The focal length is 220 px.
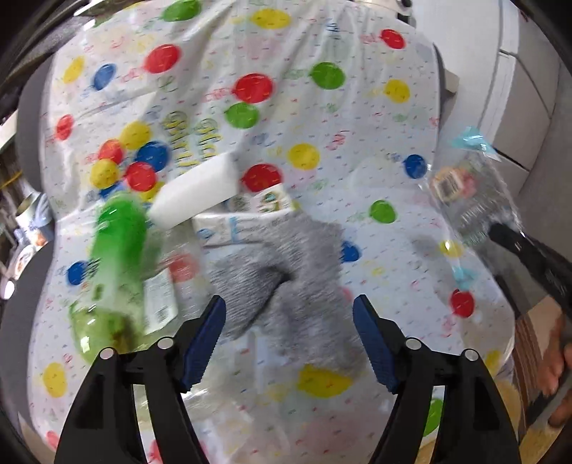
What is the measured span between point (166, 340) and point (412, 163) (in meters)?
0.402

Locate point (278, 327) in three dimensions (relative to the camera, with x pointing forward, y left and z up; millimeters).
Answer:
(183, 8, -74)

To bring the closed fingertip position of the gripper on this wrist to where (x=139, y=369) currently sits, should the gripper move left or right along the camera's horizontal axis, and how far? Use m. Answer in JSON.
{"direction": "left", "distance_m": 0.056}

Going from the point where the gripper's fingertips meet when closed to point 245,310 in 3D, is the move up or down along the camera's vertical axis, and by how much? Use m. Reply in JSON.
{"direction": "down", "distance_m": 0.024}

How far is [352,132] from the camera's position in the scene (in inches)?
11.04

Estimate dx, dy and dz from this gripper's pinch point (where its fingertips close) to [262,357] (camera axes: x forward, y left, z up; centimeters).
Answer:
(3.1, 2.0, -5.9)

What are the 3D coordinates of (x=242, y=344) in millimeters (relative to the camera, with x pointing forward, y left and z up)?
(167, 38, -84)

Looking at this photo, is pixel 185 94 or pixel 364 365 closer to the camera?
pixel 364 365

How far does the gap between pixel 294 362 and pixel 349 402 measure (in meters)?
0.060

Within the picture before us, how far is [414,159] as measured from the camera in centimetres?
31.6

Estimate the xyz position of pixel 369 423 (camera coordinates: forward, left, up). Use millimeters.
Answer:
(127, -68, -149)

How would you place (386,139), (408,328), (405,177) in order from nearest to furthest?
(408,328), (386,139), (405,177)

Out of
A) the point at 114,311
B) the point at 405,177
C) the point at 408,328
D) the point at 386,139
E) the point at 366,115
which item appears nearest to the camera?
the point at 114,311

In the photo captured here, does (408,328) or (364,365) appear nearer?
(364,365)

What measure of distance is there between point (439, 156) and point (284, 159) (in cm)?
48.6

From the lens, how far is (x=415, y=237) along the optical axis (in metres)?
0.294

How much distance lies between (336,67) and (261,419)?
0.395 metres

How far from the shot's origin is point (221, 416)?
0.406ft

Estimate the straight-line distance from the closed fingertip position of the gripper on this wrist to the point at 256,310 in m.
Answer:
0.066

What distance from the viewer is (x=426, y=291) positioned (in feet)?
0.741

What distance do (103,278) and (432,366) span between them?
0.203 metres

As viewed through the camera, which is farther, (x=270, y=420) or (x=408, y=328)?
(x=408, y=328)

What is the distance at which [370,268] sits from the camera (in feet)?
0.813

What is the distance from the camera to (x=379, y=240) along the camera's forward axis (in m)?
0.285

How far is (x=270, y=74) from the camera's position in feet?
0.696

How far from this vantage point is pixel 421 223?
315 millimetres

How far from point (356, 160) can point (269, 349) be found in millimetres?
278
